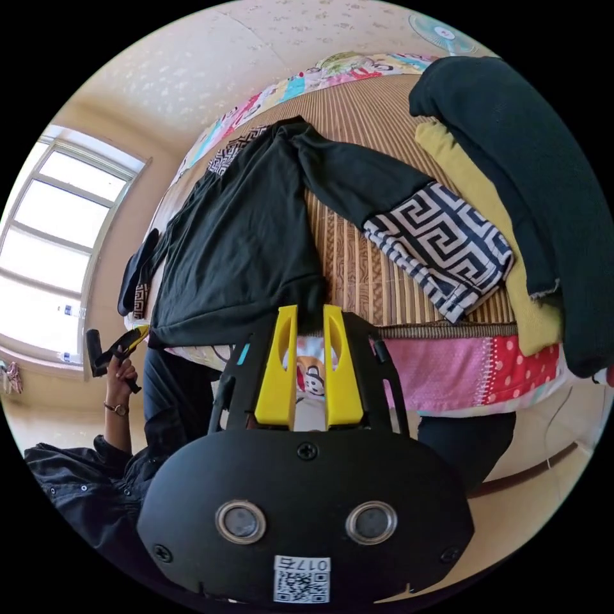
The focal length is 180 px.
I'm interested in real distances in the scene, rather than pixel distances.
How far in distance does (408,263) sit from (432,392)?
0.417 ft

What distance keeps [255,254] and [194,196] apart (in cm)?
44.7

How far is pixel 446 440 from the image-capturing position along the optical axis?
0.452 ft

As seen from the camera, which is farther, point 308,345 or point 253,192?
point 253,192

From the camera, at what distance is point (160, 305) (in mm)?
396

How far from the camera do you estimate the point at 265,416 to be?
0.060 m

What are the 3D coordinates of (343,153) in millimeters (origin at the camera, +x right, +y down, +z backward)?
(57, -262, -222)

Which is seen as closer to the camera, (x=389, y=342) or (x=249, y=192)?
(x=389, y=342)

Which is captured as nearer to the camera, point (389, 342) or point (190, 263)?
point (389, 342)

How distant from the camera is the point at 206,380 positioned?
556 mm

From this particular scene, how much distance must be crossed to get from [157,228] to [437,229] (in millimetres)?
1141

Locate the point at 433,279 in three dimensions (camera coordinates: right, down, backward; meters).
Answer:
(0.109, -0.029, -0.132)

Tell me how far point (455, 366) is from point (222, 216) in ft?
1.411

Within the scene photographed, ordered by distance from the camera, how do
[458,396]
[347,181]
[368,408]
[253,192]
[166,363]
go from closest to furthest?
[368,408] < [458,396] < [347,181] < [253,192] < [166,363]

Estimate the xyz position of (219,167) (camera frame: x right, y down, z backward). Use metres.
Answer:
(-0.270, -0.441, -0.395)

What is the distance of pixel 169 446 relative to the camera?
319 millimetres

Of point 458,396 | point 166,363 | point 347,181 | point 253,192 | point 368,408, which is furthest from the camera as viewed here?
point 166,363

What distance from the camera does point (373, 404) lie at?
0.204 ft

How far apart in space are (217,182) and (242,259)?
0.993 feet

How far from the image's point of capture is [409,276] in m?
0.160

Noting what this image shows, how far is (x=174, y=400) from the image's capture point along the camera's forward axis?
1.399 feet

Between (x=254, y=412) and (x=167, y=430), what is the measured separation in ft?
1.811

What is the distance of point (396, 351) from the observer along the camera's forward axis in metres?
0.156
